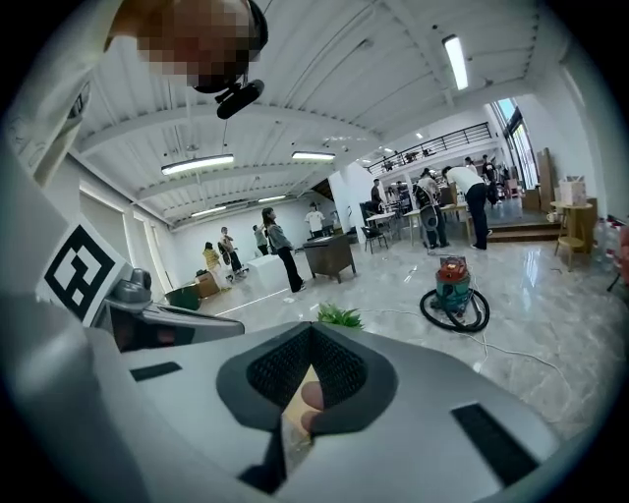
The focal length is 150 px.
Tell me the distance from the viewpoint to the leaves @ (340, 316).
48 cm

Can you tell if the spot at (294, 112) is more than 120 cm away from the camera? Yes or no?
yes

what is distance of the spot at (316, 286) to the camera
260 cm

